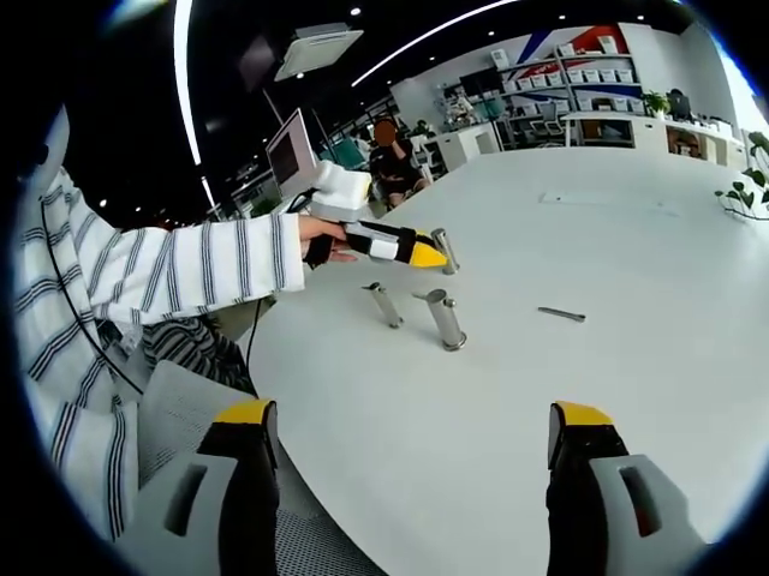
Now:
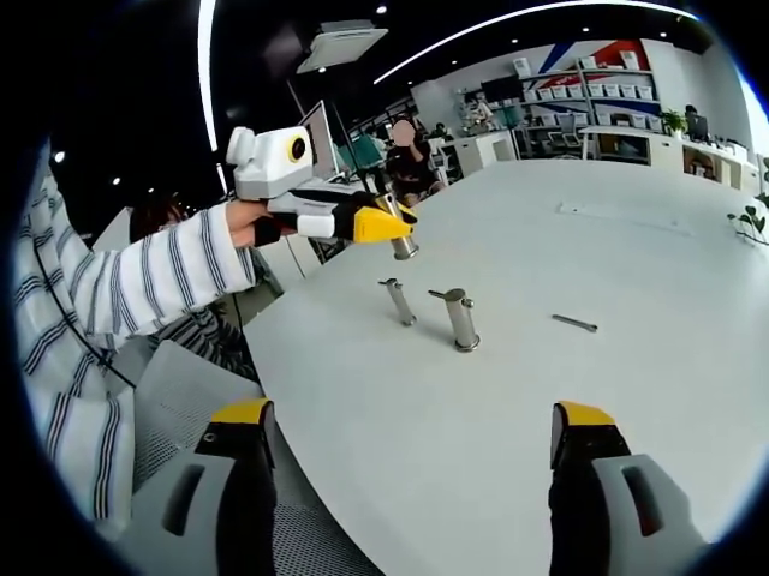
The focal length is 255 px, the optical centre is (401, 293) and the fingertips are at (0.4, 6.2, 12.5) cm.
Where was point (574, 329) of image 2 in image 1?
[561, 320]
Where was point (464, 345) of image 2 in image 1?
[451, 343]
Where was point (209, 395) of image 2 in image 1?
[207, 408]
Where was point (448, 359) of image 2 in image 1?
[437, 359]
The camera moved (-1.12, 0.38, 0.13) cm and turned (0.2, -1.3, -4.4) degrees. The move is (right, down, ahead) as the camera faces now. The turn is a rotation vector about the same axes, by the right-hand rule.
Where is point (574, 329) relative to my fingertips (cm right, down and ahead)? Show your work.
In image 1: (561, 320)
Lens distortion: too large to triangulate
Depth by eye ≈ 21.0 cm
Right of the camera ≈ 17.2 cm
Down from the camera ≈ 3.6 cm
From the fingertips = (right, down, depth) − fingertips = (17.2, 3.6, 21.0) − (0.4, 6.2, 12.5) = (16.8, -2.6, 8.5) cm
Between the fingers? no
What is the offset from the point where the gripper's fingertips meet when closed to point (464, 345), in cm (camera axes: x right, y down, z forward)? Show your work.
In image 1: (451, 343)
Lens distortion: too large to triangulate
Depth by eye ≈ 24.2 cm
Right of the camera ≈ 6.2 cm
Down from the camera ≈ 5.0 cm
From the fingertips = (right, down, depth) − fingertips = (6.2, 5.0, 24.2) − (0.4, 6.2, 12.5) = (5.8, -1.2, 11.7) cm
Between the fingers? no
